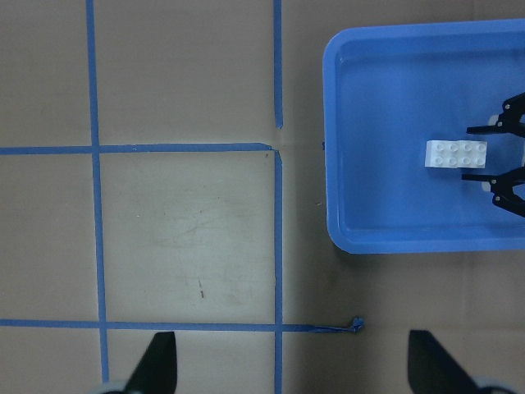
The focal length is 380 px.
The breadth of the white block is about 31 mm.
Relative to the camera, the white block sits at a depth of 454 mm.
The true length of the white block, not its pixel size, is 69 mm.
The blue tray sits 468 mm from the camera.
